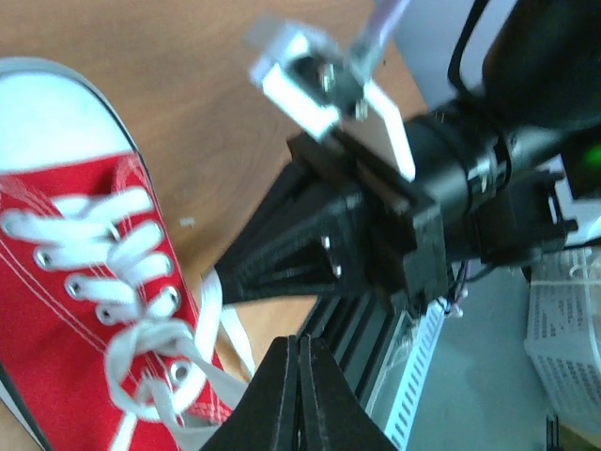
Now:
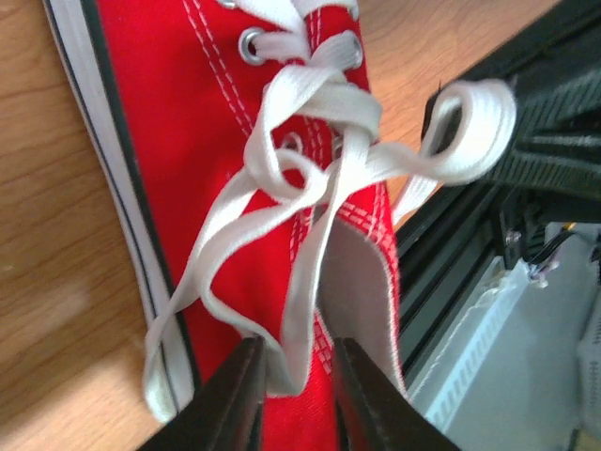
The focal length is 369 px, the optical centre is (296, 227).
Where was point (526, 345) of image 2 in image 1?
[462, 370]
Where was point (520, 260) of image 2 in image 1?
[431, 303]
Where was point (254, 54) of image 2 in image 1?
[104, 312]
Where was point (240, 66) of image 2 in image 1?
[97, 323]
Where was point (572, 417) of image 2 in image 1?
[543, 410]
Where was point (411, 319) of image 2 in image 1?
hidden
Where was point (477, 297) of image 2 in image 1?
[391, 355]
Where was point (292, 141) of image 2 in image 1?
[139, 369]
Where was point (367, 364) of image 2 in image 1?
on the gripper
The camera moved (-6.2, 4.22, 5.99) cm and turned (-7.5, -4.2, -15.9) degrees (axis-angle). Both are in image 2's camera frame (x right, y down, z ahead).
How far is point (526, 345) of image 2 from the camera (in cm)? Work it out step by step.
Match in image 1: (462, 370)
Lens distortion: small
Without the rotation = (462, 370) rotated by (7.5, 4.2, 15.9) degrees = (447, 363)
Shift in x = 447 - 526 = -79 px
Pixels from centre = 447 - 296 = 151 px
Depth = (focal length * move right - pixels from centre * move ahead) / shift = (369 * (-6.2) - 151 * 5.99) / (-79) = (-2287.8 - 904.49) / (-79) = -3192.29 / (-79) = 40.4 cm
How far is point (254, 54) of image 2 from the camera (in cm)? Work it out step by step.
Match in image 1: (104, 312)
Lens distortion: small
Without the rotation = (104, 312) rotated by (7.5, 4.2, 15.9) degrees = (130, 212)
Shift in y = 212 - 54 = 158 px
Pixels from centre = 212 - 227 = -15 px
Depth = (focal length * move down - pixels from centre * move ahead) / shift = (369 * 4.22 - (-15) * 5.99) / 158 = (1557.18 - (-89.85)) / 158 = 1647.03 / 158 = 10.4 cm
